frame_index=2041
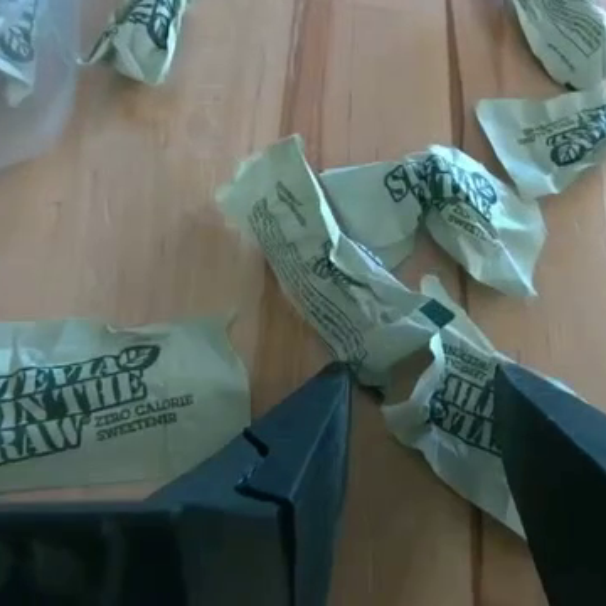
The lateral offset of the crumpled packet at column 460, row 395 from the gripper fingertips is 5 millimeters to the right.
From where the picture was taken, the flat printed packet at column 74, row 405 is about 99 millimeters away.
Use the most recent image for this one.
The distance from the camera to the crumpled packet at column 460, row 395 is 109 millimeters.
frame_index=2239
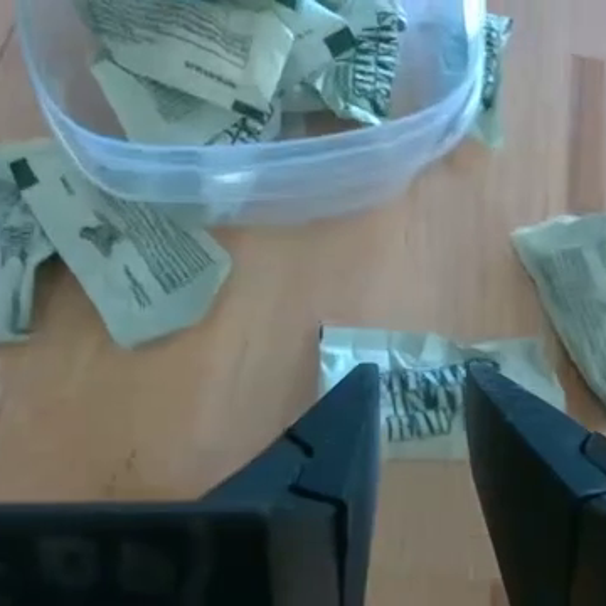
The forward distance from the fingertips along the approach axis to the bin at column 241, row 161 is 8 millimeters.
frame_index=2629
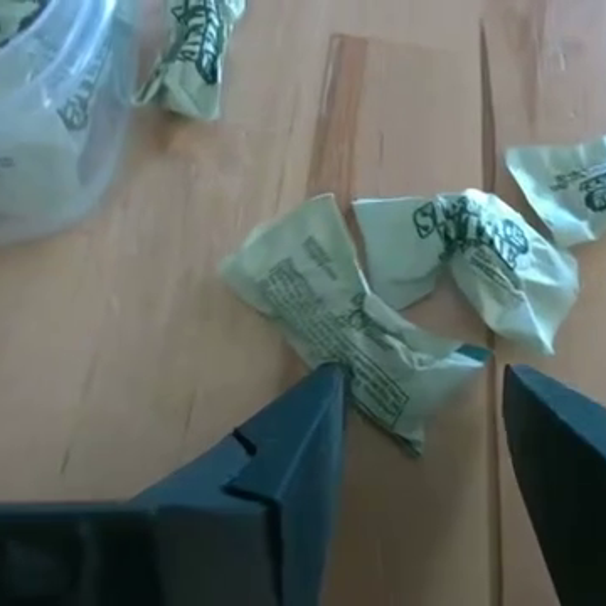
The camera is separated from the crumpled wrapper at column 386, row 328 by 109 millimeters.
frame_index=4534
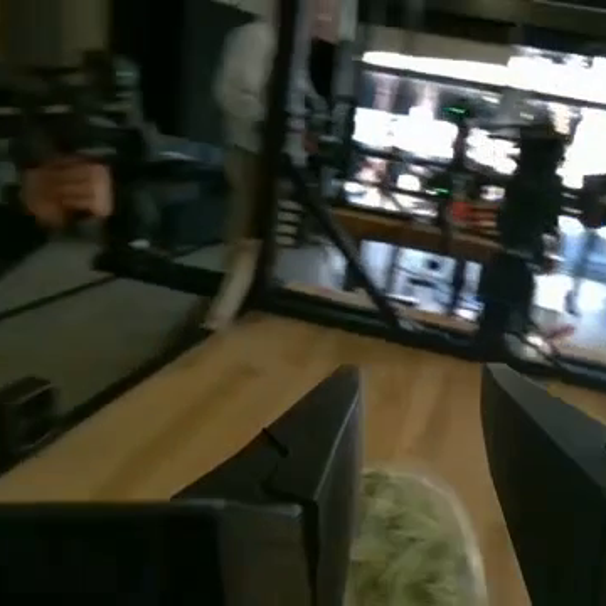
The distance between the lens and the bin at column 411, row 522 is 362 millimeters.
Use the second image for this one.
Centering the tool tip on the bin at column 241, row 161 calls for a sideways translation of 36 millimeters to the left.
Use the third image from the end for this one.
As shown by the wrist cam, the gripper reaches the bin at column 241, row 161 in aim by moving up.
